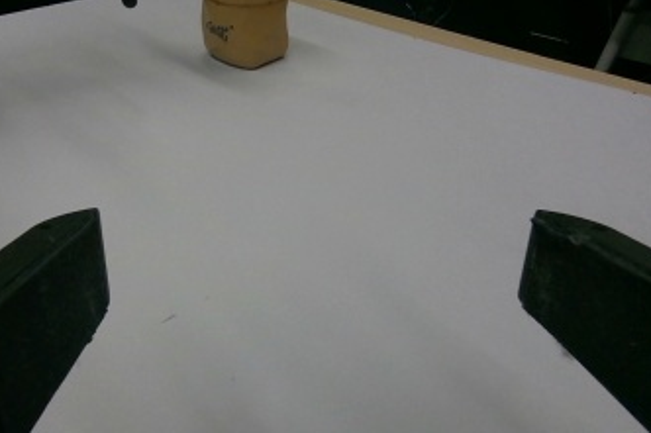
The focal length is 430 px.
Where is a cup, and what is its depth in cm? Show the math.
Location: (244, 14)
Edge pixels: (202, 16), (285, 16)
Apparent size = 285 - 202 = 83 px
True size: about 7.5 cm
Distance = focal length * true size / apparent size = 430 * 7.5 / 83 = 38.9 cm
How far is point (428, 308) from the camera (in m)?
0.19
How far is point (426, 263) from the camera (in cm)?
21.1
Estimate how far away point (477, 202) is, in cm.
24.5
